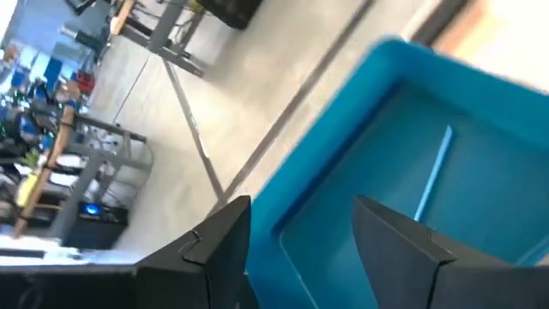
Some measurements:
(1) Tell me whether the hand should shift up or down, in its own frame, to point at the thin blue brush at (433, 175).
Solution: Down.
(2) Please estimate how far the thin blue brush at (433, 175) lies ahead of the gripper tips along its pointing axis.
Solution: ~0.124 metres.
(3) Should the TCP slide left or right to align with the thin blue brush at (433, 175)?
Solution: Right.
